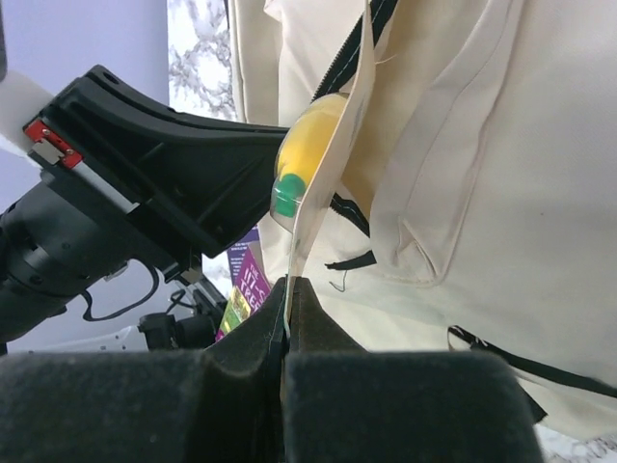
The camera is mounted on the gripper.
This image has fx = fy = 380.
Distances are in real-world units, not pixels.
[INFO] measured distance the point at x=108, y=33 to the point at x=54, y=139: 67.4 cm.
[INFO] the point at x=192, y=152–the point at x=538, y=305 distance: 19.7 cm.
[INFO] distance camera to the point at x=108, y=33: 67.2 cm.
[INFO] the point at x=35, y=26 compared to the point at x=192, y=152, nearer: The point at x=192, y=152.
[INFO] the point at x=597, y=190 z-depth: 18.0 cm.
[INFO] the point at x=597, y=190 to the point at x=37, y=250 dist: 27.0 cm.
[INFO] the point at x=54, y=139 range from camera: 14.6 cm.
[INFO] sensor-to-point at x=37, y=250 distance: 17.8 cm.
